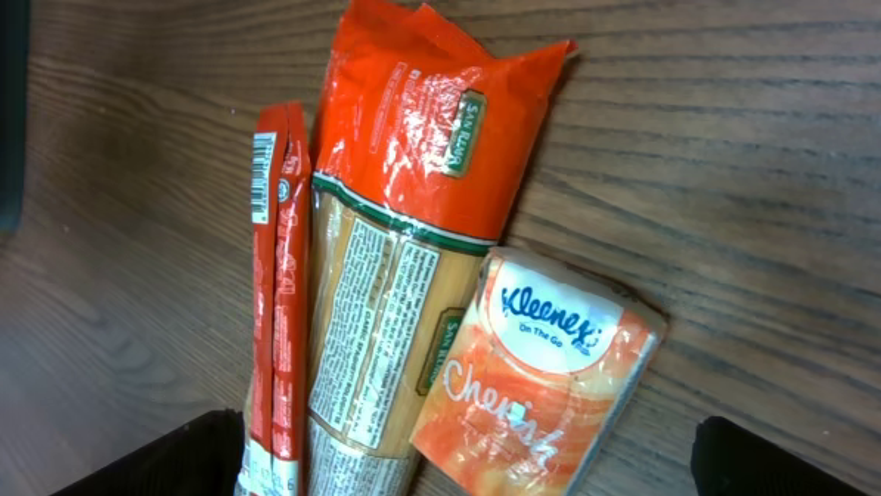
the packet at (558, 337) depth along approach from the fingertips: 3.6 centimeters.
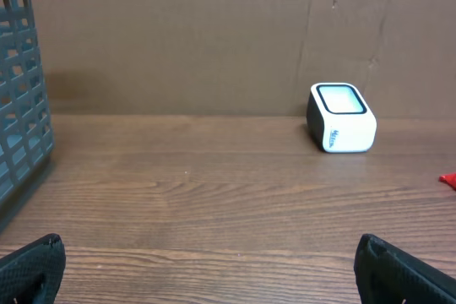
the small white boxy scanner at (342, 122) depth along approach from the fingertips: 35.7 centimeters.
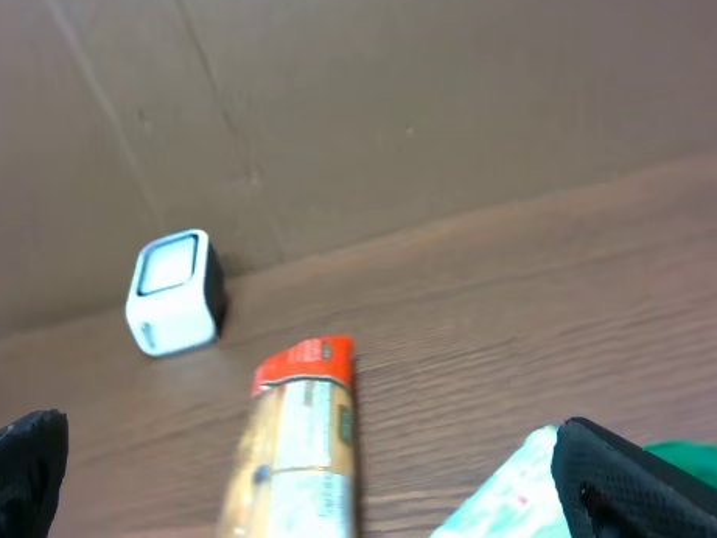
the small white boxy scanner at (174, 303) depth along approach from the fingertips: 37.9 centimeters.
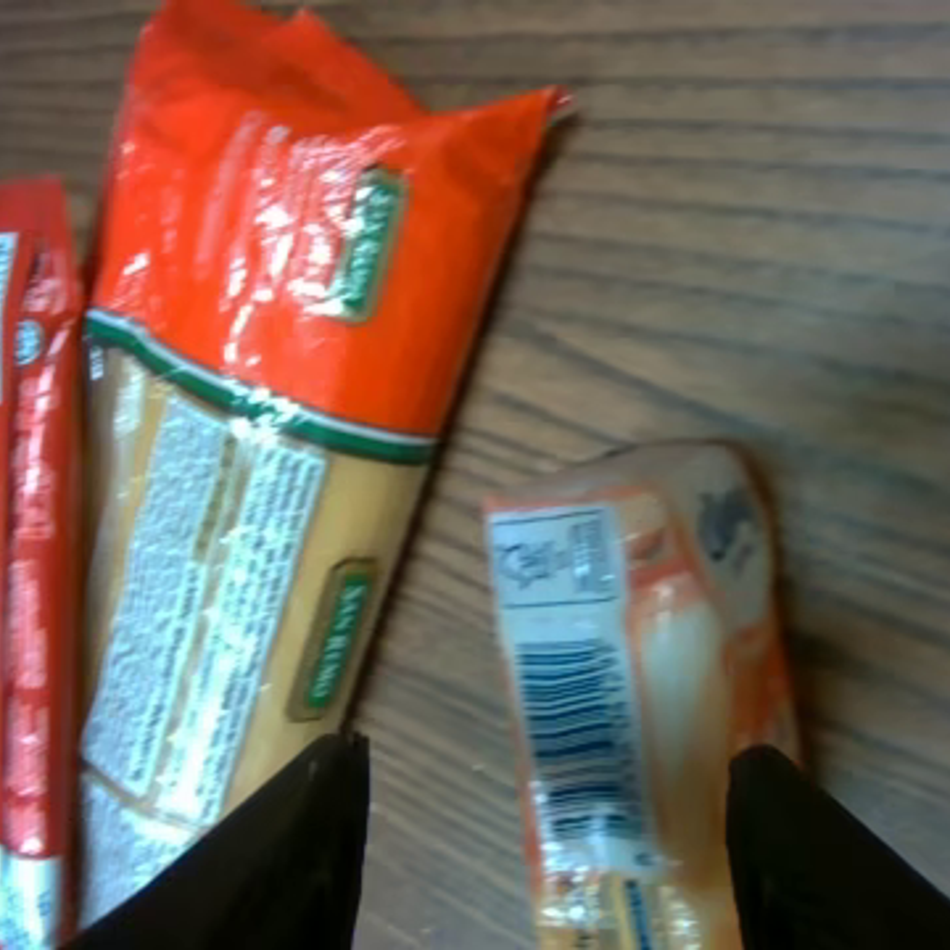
the packet at (312, 209) depth along approach from the fingertips: 6.9 centimeters.
